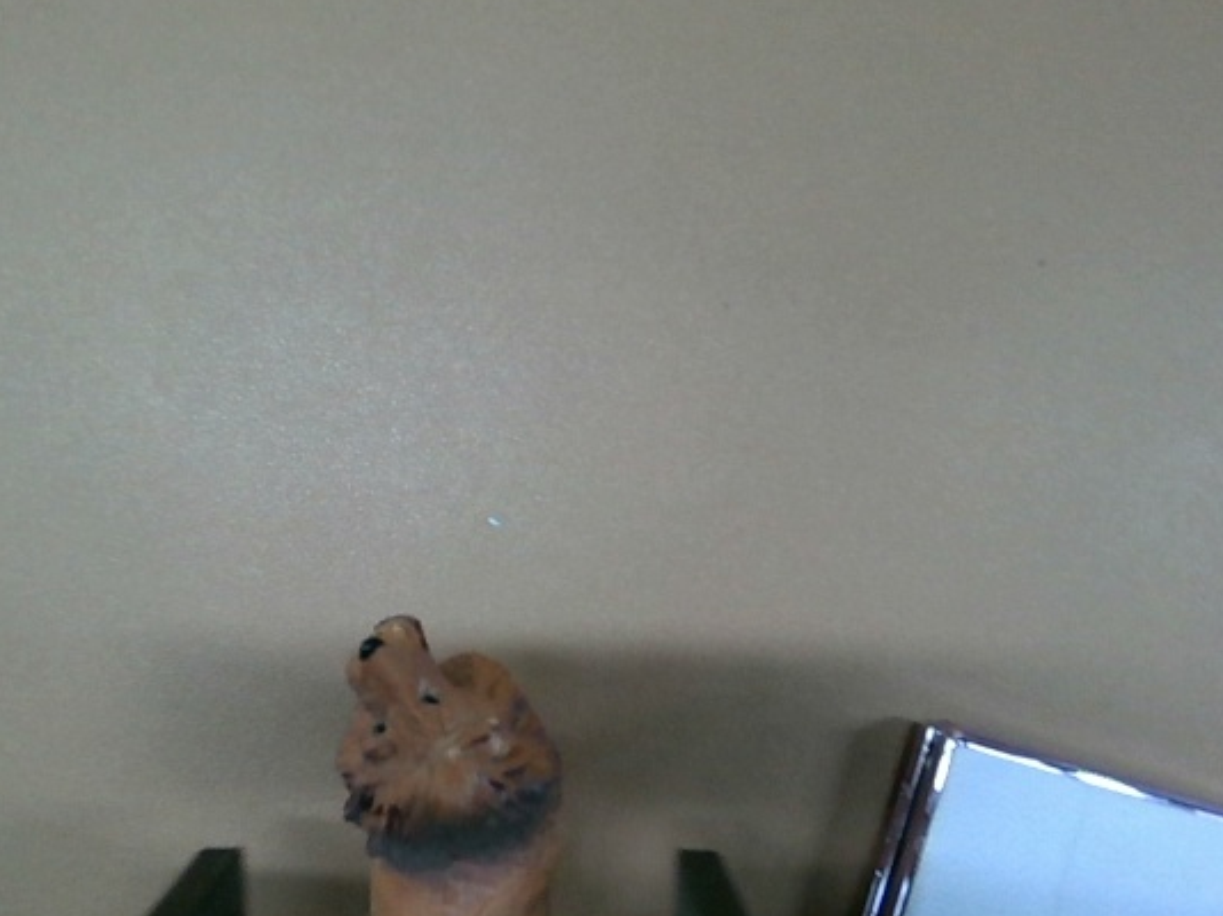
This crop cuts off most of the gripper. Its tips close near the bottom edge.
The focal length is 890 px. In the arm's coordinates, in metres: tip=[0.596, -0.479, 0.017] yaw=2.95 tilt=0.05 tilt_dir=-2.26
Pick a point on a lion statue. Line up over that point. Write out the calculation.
Lion statue: pixel (452, 843)
Going straight down, the gripper lands at: (459, 883)
Offset right in the picture ≈ 0.001 m
Offset up in the picture ≈ 0.023 m
Picture right, in the arm's axes = (cos(yaw), sin(yaw)) = (cos(2.95), sin(2.95)) = (-0.982, 0.190)
Picture up, in the arm's axes = (-sin(yaw), cos(yaw)) = (-0.190, -0.982)
Move = offset right × picture right + offset up × picture up = 0.001 × (-0.982, 0.190) + 0.023 × (-0.190, -0.982) = (-0.005, -0.022) m
New position = tip + move = (0.596, -0.479) + (-0.005, -0.022) = (0.591, -0.501) m
Distance to move = √((-0.005)² + (-0.022)²) = 0.023 m
Lined up already (within 0.02 m)? 0.023 ≥ 0.02, so no
